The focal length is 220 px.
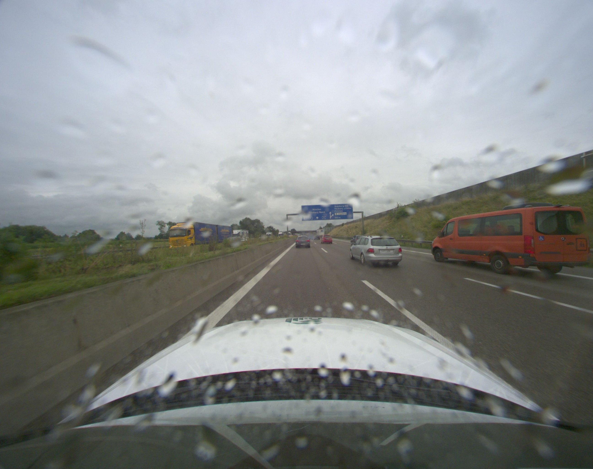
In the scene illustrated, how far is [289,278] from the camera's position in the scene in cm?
785

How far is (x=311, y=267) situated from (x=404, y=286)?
455 cm

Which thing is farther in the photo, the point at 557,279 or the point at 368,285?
the point at 557,279

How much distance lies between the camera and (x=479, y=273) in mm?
8198

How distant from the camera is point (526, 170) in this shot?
2497 centimetres

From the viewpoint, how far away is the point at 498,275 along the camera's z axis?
781 centimetres

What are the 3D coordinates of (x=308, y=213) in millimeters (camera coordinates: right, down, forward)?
(2195, -5322, 61150)

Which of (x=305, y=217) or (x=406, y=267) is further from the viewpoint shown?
(x=305, y=217)

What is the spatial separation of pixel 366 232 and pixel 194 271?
2406 inches

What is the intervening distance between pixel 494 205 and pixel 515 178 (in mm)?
4598

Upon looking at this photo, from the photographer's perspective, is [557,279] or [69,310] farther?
[557,279]

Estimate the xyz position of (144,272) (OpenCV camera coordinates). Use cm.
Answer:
(-263, 65, 374)

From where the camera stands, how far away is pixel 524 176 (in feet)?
83.2

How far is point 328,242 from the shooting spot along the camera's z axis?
3587cm

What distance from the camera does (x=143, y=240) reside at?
629 centimetres

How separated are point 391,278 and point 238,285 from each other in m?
5.05

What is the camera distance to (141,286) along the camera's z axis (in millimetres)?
3371

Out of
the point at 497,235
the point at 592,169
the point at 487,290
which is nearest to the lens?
the point at 487,290

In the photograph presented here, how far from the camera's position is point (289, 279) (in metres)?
7.72

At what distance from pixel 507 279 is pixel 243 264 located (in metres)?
9.11

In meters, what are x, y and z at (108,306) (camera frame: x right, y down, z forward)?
(-2.39, 0.90, 2.77)

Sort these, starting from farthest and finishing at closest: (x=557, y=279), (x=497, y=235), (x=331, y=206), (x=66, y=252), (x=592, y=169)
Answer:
1. (x=331, y=206)
2. (x=592, y=169)
3. (x=497, y=235)
4. (x=557, y=279)
5. (x=66, y=252)

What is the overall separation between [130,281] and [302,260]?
33.2 ft
